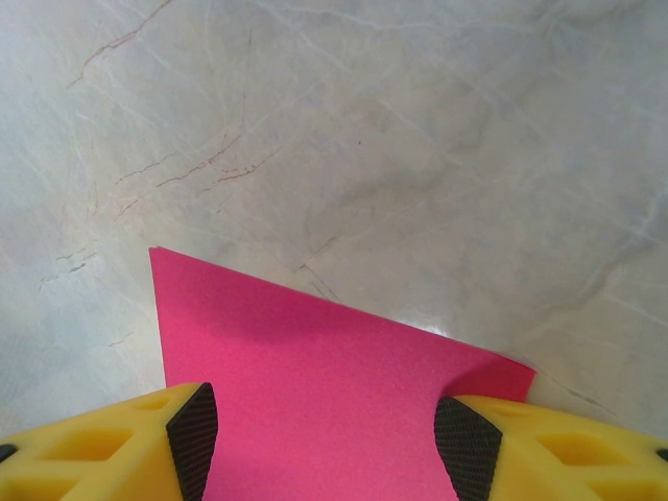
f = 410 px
Q: How far away is the pink paper at pixel (328, 388) from the hand's fingertips (centimetres)?
A: ~0.8 centimeters
